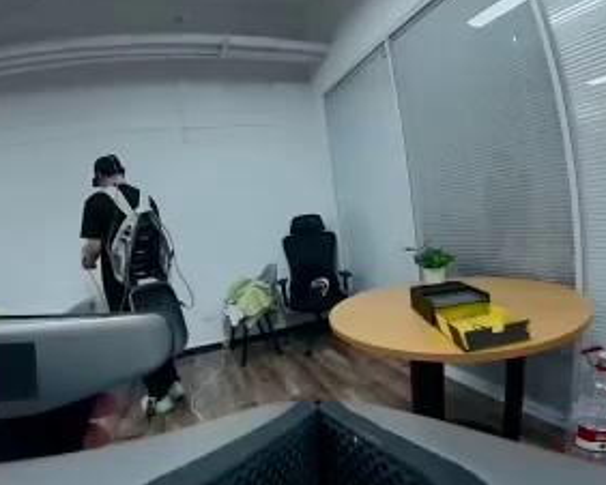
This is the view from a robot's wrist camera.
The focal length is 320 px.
How far off is point (241, 211) from whoever took this picture?
(A) 644cm
(B) 442cm
(C) 304cm
Answer: C
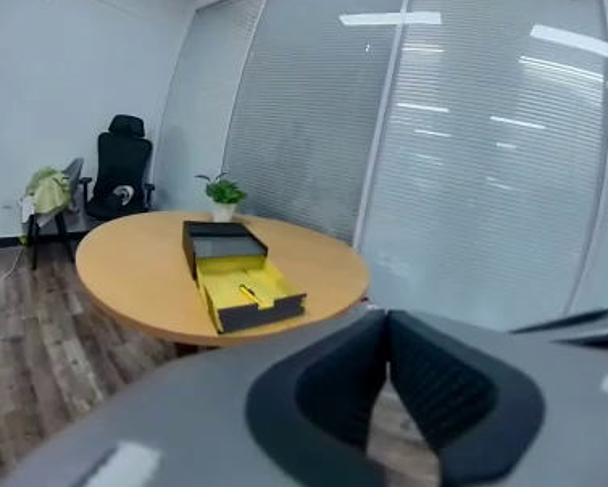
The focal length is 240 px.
How far off is point (374, 2) from whoever took this picture?
(A) 90cm
(B) 46cm
(C) 178cm
Answer: A
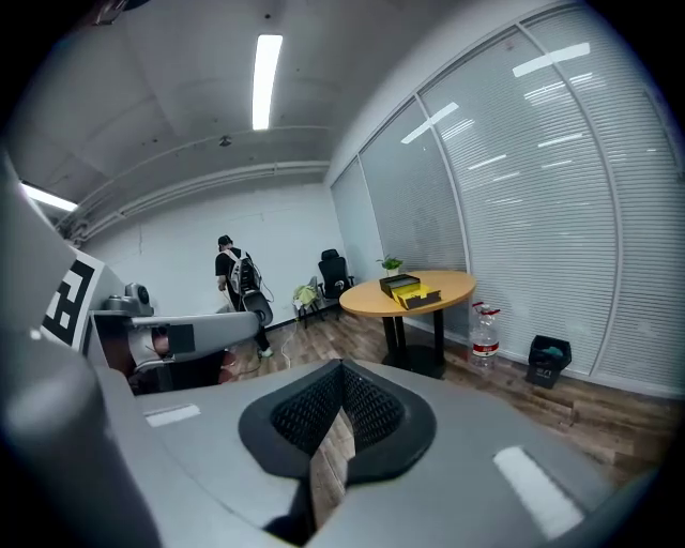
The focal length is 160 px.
How far off is point (348, 206) from whoever took this picture?
(A) 254cm
(B) 464cm
Answer: A
